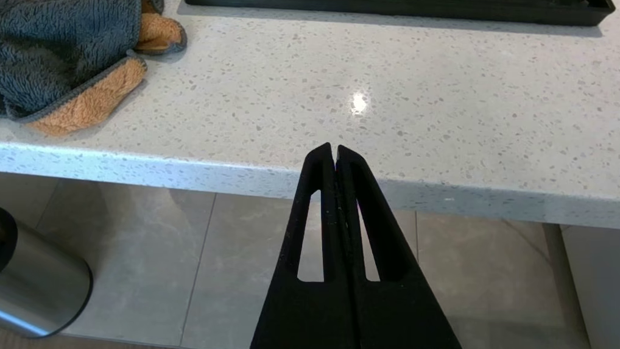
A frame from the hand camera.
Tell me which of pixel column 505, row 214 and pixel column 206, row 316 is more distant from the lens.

pixel column 206, row 316

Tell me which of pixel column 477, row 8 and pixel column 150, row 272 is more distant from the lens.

pixel column 150, row 272

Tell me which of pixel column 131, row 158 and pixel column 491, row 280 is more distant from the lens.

pixel column 491, row 280

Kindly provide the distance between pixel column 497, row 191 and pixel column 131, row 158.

approx. 24.4 cm

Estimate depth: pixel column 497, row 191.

approx. 25.7 cm

